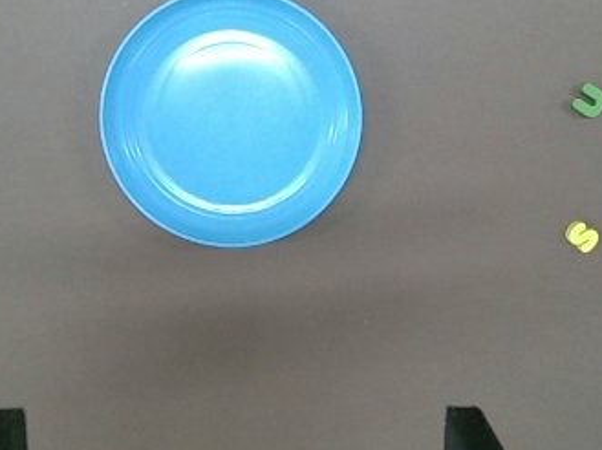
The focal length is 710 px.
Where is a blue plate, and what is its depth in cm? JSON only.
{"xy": [229, 92], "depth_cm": 55.1}
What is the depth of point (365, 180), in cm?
57.0
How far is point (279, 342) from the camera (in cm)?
58.1
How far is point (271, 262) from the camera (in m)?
0.573
